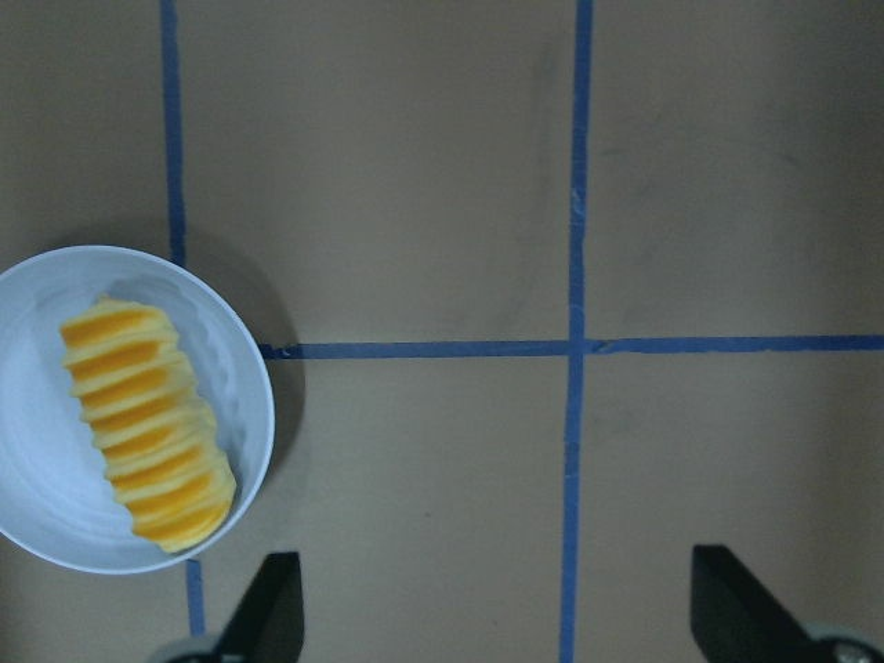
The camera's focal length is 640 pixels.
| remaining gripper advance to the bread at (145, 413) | 20.2 centimeters |
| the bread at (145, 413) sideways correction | left 18.2 centimeters |
